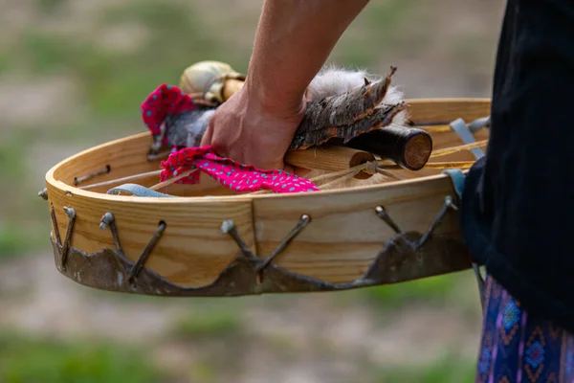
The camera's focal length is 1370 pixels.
Prompt: how far away is the white fur tuft at (347, 83) from the wooden frame drum at (260, 221)
Response: Roughly 0.8 feet.

Prompt: Would you say the piece of tree bark at (346, 114) lies more than 10 feet from where the camera is?
Response: Nope.

Prompt: For this image, is the camera closer to the pink polka dot fabric at (230, 171) or not, when compared with the surface at (552, 126)?
Response: Nope.

Prompt: Determine whether the wooden frame drum at (260, 221) is located at a distance greater than 2 feet from the camera.
Response: Yep.

Prompt: How far does the white fur tuft at (347, 83) lie from the point of view of this shot?
Response: Maybe 4.9 feet.

